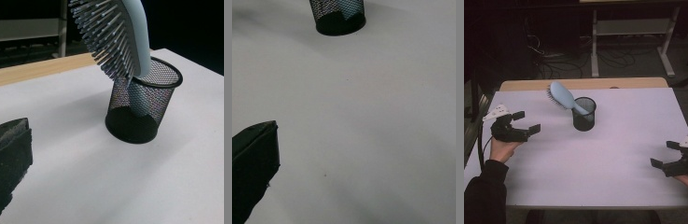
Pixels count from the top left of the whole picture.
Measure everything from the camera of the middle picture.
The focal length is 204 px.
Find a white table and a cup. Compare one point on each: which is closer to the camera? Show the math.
White table: pixel (383, 107), depth ≈ 19.9 cm
Cup: pixel (339, 16), depth ≈ 29.4 cm
Comparison: 19.9 < 29.4
Answer: white table
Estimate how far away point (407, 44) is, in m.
0.27
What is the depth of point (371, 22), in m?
0.33
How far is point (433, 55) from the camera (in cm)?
24.6
